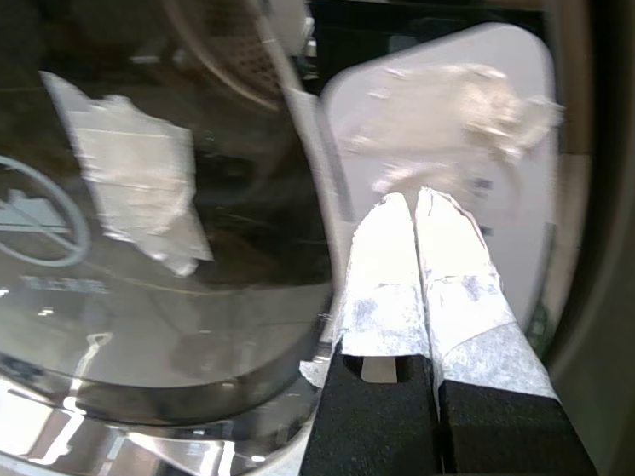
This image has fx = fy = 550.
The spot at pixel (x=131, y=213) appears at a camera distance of 0.20 m.
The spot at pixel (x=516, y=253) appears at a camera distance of 0.16 m.
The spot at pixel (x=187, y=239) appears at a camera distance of 0.21 m.
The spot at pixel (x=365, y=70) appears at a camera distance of 0.13 m.
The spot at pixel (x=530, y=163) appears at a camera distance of 0.14 m.
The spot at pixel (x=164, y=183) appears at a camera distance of 0.19 m.
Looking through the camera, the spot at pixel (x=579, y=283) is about 0.17 m away.
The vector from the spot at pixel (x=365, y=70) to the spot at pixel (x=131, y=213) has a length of 0.11 m.
